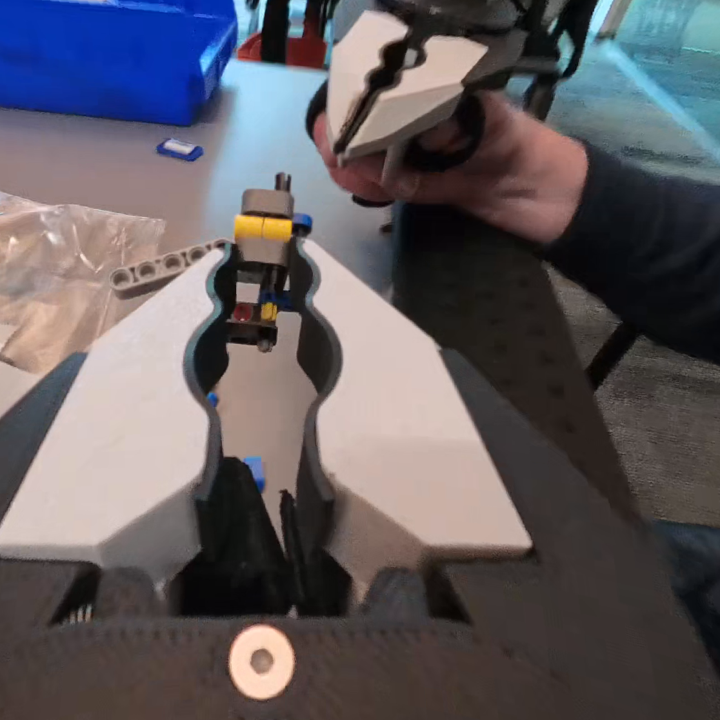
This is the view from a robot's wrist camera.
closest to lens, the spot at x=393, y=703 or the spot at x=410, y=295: The spot at x=393, y=703.
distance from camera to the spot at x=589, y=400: 27.8 centimeters.
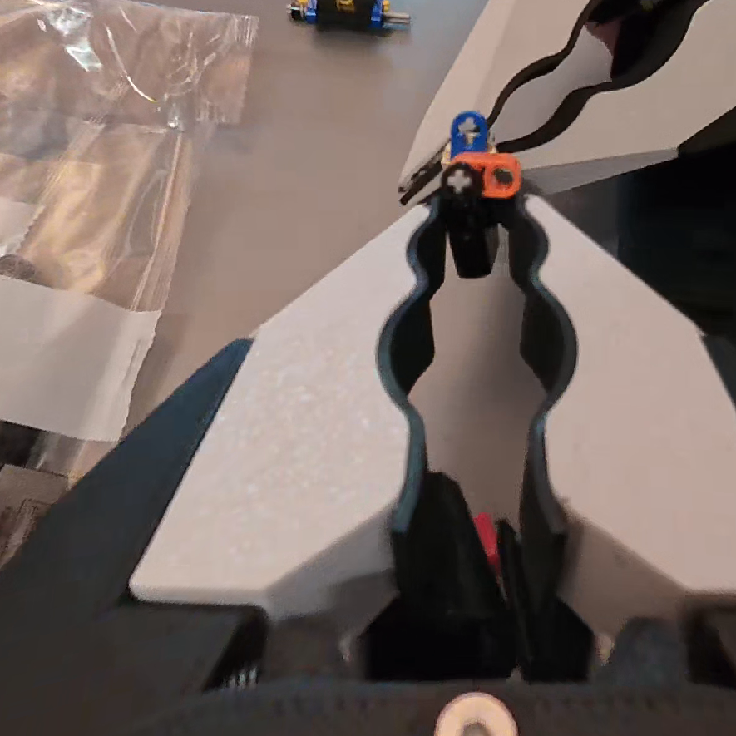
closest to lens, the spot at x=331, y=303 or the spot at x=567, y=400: The spot at x=567, y=400.
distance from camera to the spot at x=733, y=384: 8.0 centimeters.
